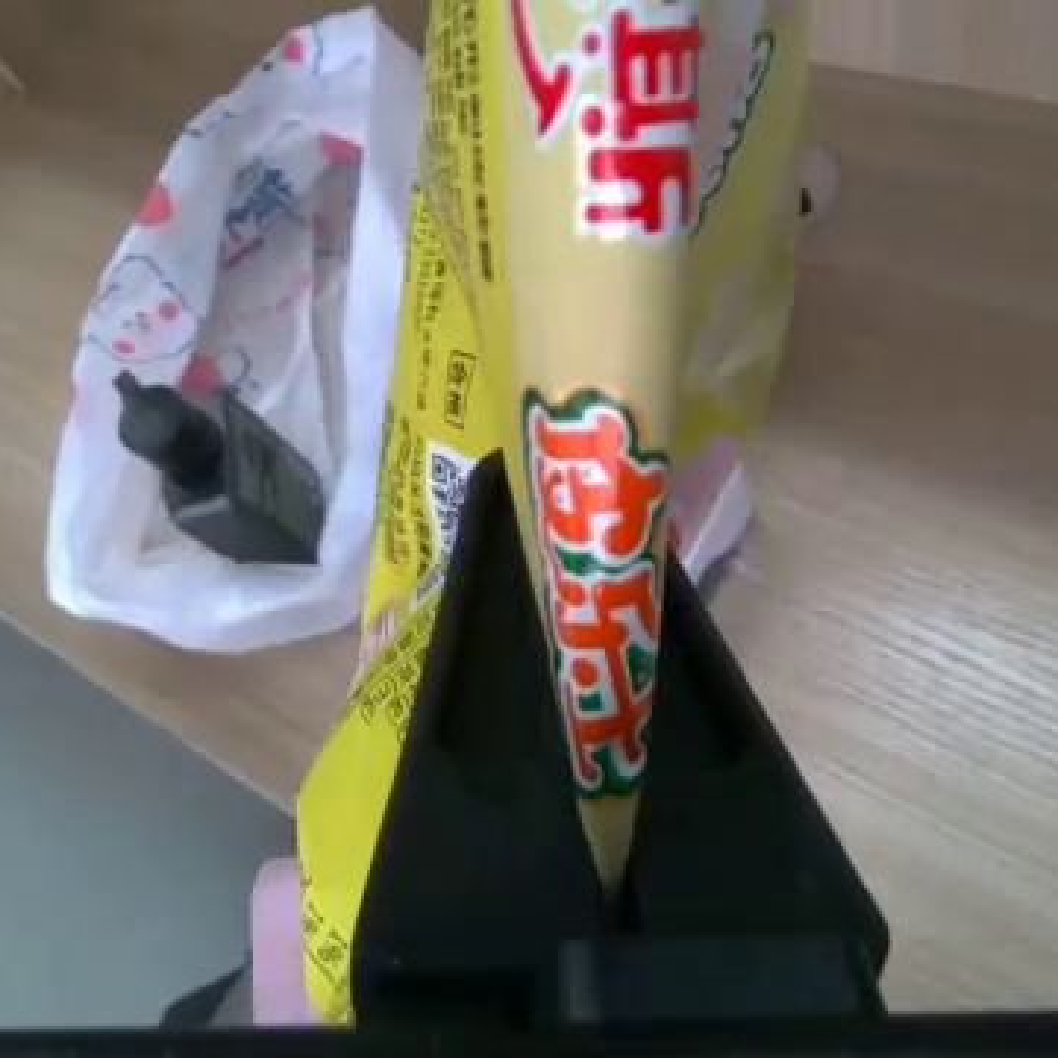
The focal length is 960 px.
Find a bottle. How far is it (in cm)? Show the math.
Position in the image: (245, 501)
Edge pixels: (115, 378), (316, 559)
Size in the image = √((316 − 115)² + (559 − 378)²) = 270 px
Physical size ≈ 12.3 cm
Depth = focal length × physical size ÷ size in the image = 960 × 12.3 ÷ 270 = 43.7 cm
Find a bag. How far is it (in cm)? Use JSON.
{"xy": [245, 304], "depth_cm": 57.6}
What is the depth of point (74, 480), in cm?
46.0
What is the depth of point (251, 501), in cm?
43.7
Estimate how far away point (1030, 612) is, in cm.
39.4
